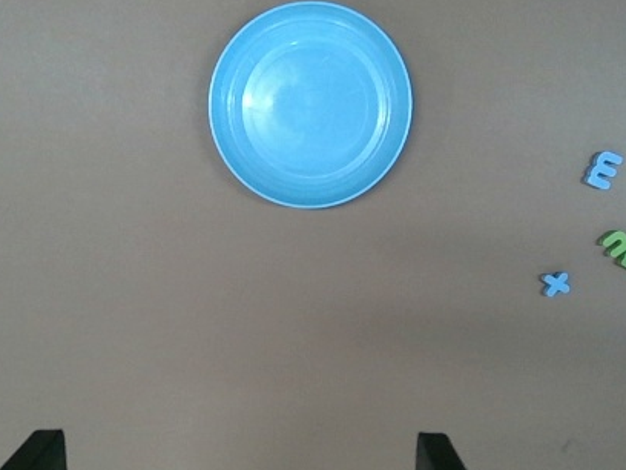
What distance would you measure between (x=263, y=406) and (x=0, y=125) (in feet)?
1.352

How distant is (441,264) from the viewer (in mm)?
640

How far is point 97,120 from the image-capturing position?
1.984ft

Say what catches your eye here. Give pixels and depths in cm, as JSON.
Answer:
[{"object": "blue plate", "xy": [312, 103], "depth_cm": 60.1}]

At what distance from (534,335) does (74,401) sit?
51.4 centimetres

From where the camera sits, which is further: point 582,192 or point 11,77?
point 582,192

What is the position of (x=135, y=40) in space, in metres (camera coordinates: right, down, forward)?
(-0.180, -0.197, 0.594)

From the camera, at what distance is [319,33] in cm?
58.7

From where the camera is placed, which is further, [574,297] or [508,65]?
[574,297]

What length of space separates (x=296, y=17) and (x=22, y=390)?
50.1 cm

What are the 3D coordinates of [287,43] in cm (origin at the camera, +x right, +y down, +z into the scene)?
(-2.6, -18.9, 59.0)

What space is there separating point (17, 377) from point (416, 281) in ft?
1.492

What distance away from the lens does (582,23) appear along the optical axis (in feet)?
1.990

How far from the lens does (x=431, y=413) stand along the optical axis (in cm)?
66.5

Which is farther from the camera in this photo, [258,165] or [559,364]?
[559,364]

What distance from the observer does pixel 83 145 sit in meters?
0.608

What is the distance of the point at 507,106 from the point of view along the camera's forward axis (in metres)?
0.617

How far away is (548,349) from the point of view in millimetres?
658
